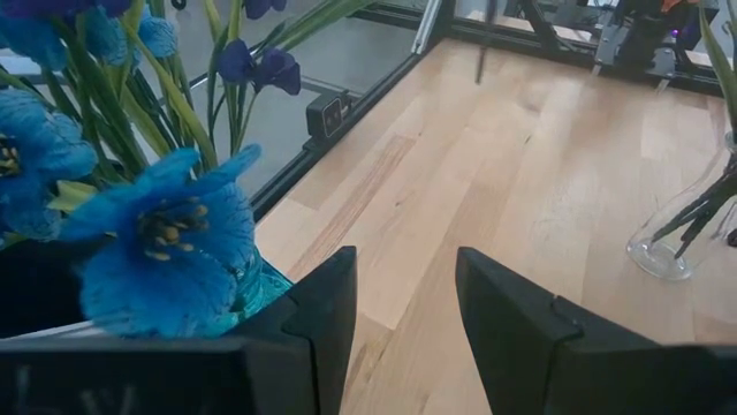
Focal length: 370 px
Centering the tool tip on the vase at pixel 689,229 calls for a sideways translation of 11.6 inches right.
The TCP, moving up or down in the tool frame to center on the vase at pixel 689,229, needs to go 3.6 inches down.
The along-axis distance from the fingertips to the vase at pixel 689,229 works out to 8.9 inches.
